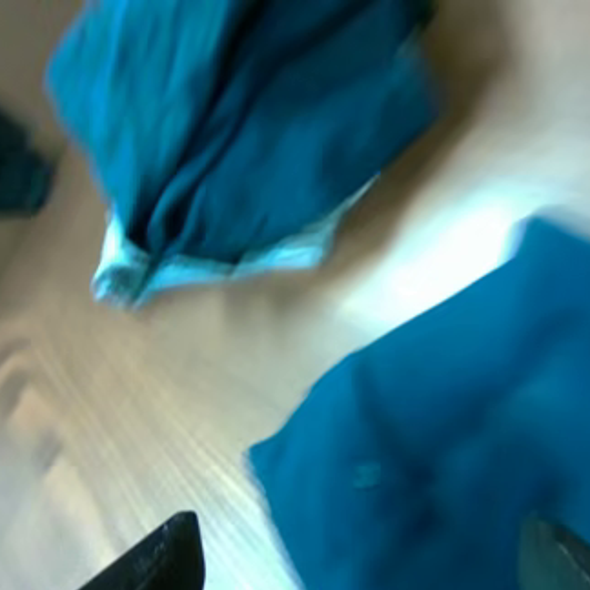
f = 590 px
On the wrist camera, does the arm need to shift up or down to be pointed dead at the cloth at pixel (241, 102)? up
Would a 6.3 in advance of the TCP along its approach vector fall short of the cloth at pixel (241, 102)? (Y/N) Y.
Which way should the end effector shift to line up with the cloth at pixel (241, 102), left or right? left
